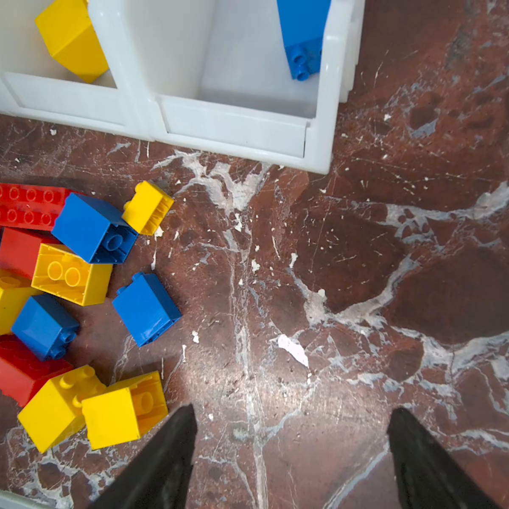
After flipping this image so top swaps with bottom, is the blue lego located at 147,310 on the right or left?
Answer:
left
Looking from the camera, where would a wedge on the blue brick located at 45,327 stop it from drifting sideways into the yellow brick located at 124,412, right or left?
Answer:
right
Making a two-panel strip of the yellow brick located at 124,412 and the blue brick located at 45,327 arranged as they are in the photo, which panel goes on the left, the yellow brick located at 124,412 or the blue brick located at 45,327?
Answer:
the blue brick
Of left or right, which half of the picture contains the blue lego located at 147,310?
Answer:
left
